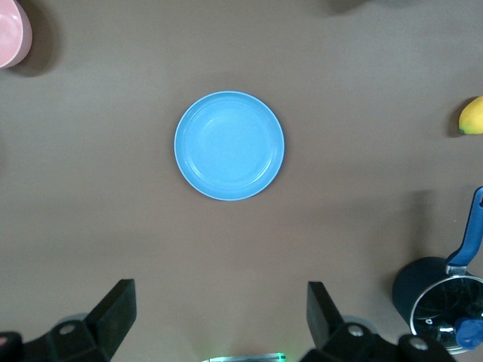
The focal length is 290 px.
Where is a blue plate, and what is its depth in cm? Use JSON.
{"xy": [229, 139], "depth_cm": 54.5}
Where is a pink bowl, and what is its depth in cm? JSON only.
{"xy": [16, 30], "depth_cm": 49.7}
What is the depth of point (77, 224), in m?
0.587
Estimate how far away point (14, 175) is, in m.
0.562
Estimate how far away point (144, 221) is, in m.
0.586
